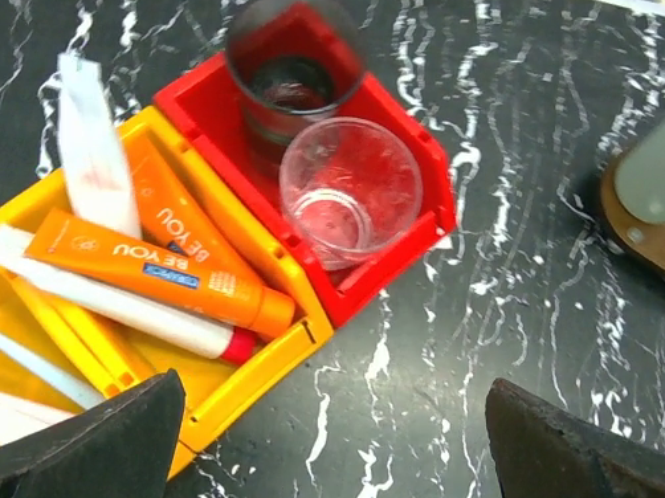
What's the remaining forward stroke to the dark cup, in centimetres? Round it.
27
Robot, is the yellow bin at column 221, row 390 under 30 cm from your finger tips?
Yes
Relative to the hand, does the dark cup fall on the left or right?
left
